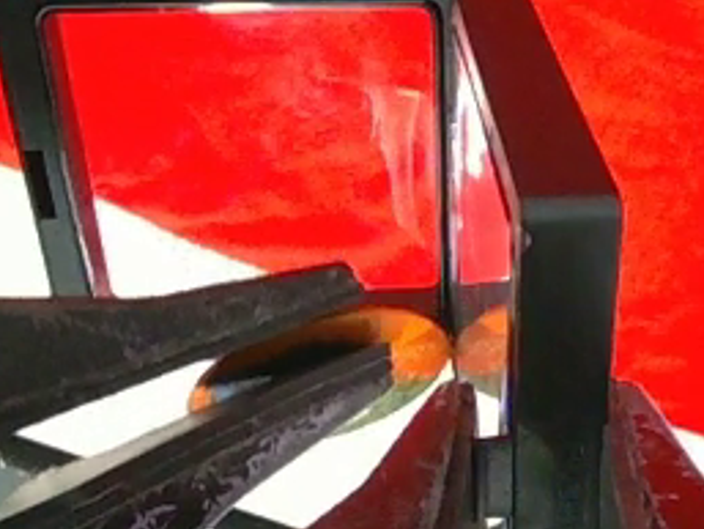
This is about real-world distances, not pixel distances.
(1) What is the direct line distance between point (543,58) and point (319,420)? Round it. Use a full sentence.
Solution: The direct distance between point (543,58) and point (319,420) works out to 6 centimetres.
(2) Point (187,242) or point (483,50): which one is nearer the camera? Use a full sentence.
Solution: Depth-wise, of point (187,242) and point (483,50), the nearer is point (483,50).
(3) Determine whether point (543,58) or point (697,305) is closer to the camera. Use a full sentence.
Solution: Of point (543,58) and point (697,305), nearest the camera position is point (543,58).
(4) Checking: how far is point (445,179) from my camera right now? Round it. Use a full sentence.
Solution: Point (445,179) is at a depth of 19 centimetres.
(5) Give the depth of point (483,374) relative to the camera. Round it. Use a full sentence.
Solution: The distance from the camera to point (483,374) is 15 centimetres.
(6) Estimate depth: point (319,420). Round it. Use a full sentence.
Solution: The depth of point (319,420) is 16 centimetres.
